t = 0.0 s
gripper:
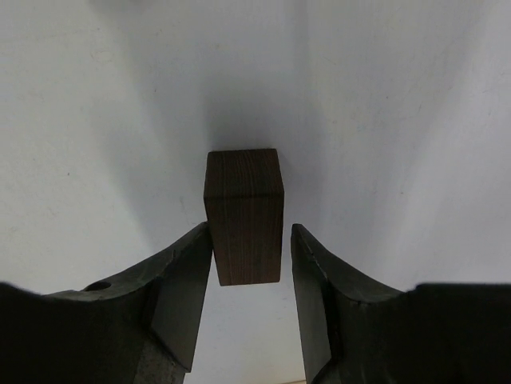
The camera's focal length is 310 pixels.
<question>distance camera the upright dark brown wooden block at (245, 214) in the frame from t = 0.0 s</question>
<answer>around 11.8 cm</answer>
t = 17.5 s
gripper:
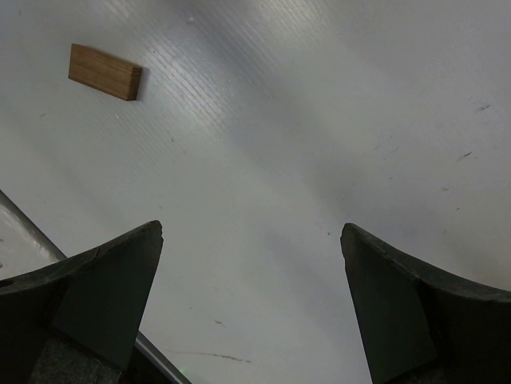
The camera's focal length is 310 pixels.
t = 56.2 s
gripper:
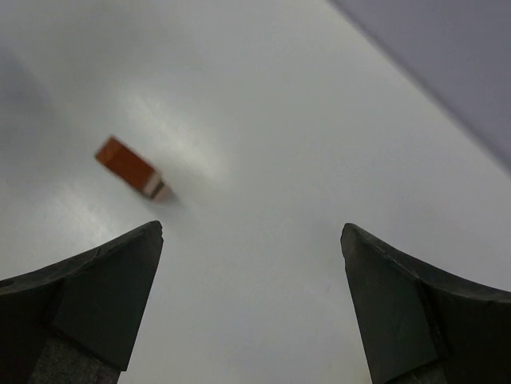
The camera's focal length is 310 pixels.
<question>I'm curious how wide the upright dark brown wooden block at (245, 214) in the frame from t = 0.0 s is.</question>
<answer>around 2.9 cm</answer>
